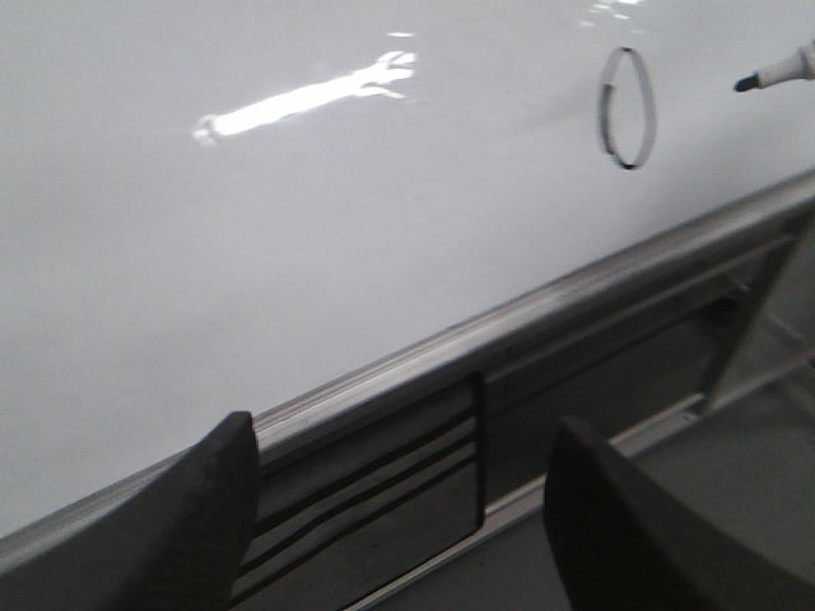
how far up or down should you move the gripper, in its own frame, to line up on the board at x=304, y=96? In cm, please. up 5 centimetres
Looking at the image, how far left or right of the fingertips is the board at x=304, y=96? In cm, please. left 4 centimetres
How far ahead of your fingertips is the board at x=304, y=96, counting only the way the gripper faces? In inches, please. 8 inches
